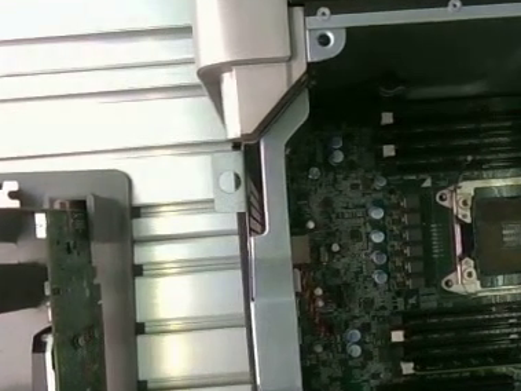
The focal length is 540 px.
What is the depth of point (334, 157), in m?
0.34
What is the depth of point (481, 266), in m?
0.35
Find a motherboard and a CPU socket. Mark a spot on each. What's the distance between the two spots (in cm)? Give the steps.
Motherboard: pixel (512, 270), depth ≈ 35.3 cm
CPU socket: pixel (514, 225), depth ≈ 35.2 cm
Offset across the image ≈ 3.0 cm
Depth offset = 35.3 − 35.2 = 0.1 cm
Straight-line distance = √(offset across the image² + depth offset²) = √(3.0² + 0.1²) = 3.0 cm
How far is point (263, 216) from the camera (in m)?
0.22
